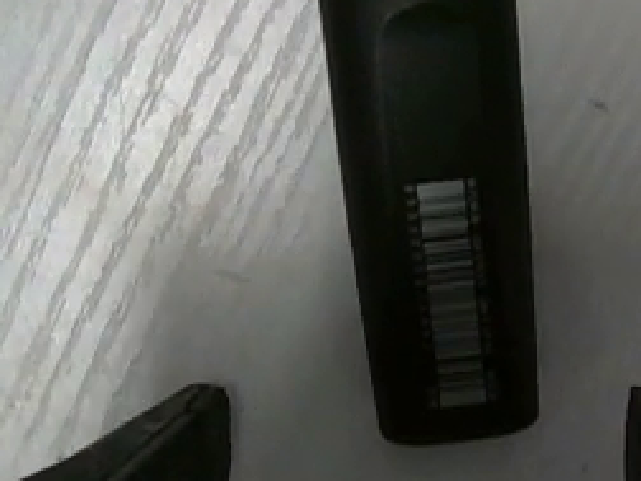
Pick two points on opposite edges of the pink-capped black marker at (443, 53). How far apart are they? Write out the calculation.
Actual size ≈ 2.6 cm
Edge pixels: (330, 63), (518, 48)
Apparent size = sqrt((518 - 330)^2 + (63 - 48)^2) = 189 px
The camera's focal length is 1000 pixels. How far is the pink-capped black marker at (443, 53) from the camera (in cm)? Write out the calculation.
Distance = focal length * actual size / apparent size = 1000 * 2.6 / 189 = 13.8 cm
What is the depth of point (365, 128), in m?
0.14
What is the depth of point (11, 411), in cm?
14.9
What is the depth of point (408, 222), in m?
0.14
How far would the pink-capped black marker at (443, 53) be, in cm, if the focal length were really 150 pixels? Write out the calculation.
Distance = focal length * actual size / apparent size = 150 * 2.6 / 189 = 2.1 cm
